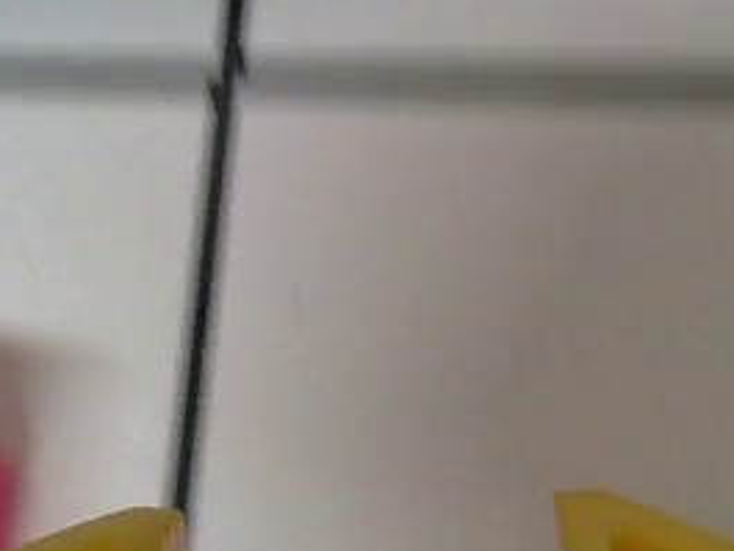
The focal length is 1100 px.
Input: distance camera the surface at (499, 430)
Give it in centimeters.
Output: 13.7 cm
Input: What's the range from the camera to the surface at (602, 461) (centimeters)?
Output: 13.4 cm
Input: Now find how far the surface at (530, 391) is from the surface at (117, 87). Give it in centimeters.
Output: 7.1 cm
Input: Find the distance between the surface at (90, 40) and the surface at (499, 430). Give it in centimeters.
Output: 8.0 cm
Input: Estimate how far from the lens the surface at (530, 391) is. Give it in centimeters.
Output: 13.7 cm
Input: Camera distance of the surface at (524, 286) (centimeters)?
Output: 13.8 cm
